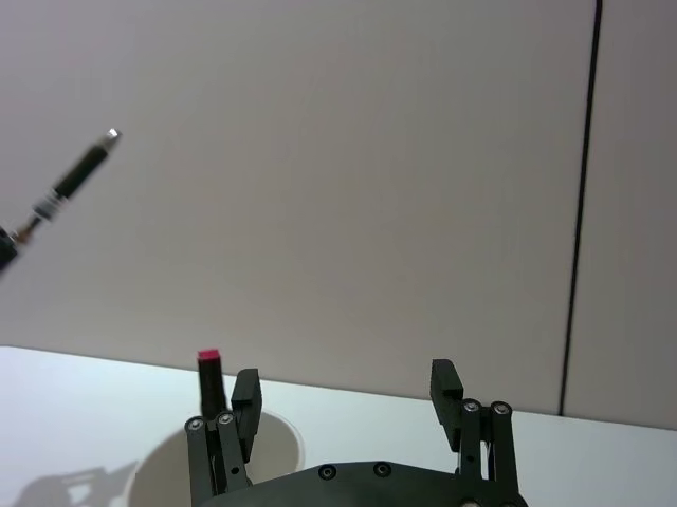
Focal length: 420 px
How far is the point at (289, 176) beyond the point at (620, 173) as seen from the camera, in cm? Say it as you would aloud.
Nine centimetres
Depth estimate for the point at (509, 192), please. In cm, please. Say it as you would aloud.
Thirty-two centimetres
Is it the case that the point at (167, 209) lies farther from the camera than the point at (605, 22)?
Yes
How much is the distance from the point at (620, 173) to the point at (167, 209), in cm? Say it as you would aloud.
Forty-one centimetres
